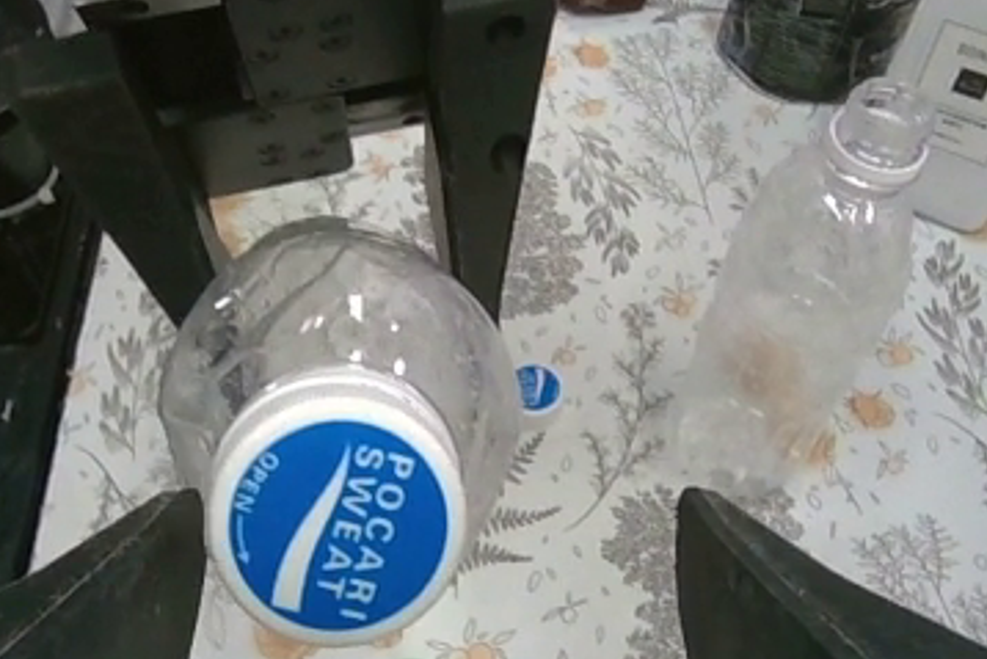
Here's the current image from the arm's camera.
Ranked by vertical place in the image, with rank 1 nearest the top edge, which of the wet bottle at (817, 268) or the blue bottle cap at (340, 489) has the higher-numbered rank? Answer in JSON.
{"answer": "the blue bottle cap"}
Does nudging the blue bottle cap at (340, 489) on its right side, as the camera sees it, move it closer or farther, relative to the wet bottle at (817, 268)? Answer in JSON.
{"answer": "farther"}
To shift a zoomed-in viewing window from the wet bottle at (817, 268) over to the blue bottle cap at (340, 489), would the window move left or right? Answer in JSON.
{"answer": "left"}
